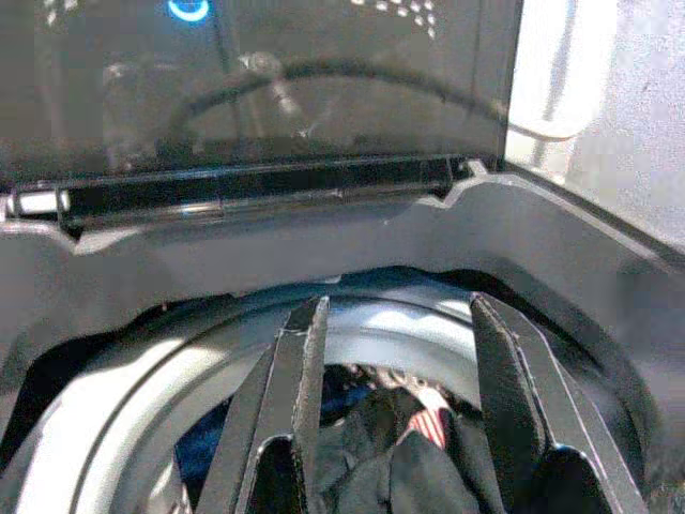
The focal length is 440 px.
Query: Pixel (338, 140) and pixel (427, 292): which is further from the camera? Reply in plain English.
Result: When pixel (338, 140) and pixel (427, 292) are compared by camera distance, the farther is pixel (427, 292).
Query: Pixel (645, 423) and pixel (487, 427): which is further from the camera? Reply in plain English.
Result: When pixel (645, 423) and pixel (487, 427) are compared by camera distance, the farther is pixel (645, 423).
Query: Pixel (322, 74) and pixel (553, 409): which is further from the camera? Reply in plain English.
Result: When pixel (322, 74) and pixel (553, 409) are compared by camera distance, the farther is pixel (322, 74).
Query: How far from pixel (322, 74) is pixel (427, 292)? Reply in plain English.
Result: From pixel (427, 292) to pixel (322, 74) it is 22.9 centimetres.
Query: What's the z-distance of pixel (12, 138) from the camera? Reply in plain English.
Result: The camera sees pixel (12, 138) at a depth of 25.5 centimetres.
Query: How far is pixel (338, 140) from pixel (12, 138)? Reply in plain English.
Result: Going straight from pixel (338, 140) to pixel (12, 138) covers 21.4 centimetres.
Query: Straight-line distance, pixel (645, 423) to pixel (553, 409)? Reply in plain English.
Result: The Euclidean distance from pixel (645, 423) to pixel (553, 409) measures 30.4 centimetres.
